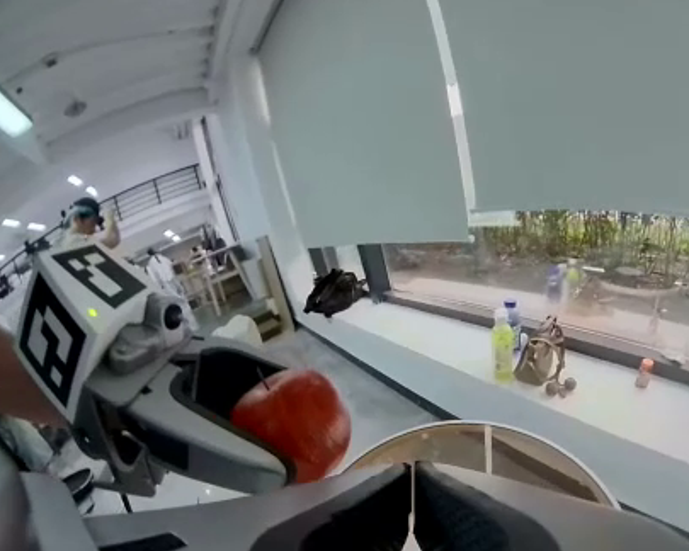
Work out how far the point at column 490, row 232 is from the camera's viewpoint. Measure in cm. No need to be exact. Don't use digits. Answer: one hundred eight centimetres
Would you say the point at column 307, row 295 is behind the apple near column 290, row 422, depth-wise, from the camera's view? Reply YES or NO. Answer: YES
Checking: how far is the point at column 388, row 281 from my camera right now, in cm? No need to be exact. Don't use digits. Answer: one hundred eighty-eight centimetres
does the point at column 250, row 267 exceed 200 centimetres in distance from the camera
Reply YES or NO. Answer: YES
